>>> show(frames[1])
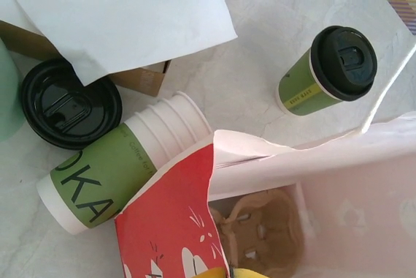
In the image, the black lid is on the right.
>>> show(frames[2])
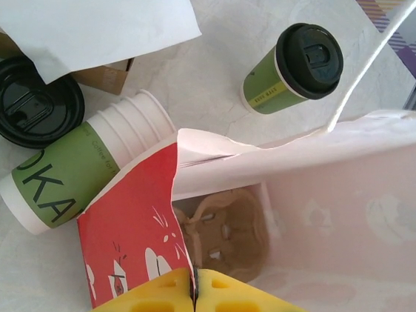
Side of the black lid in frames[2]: right.
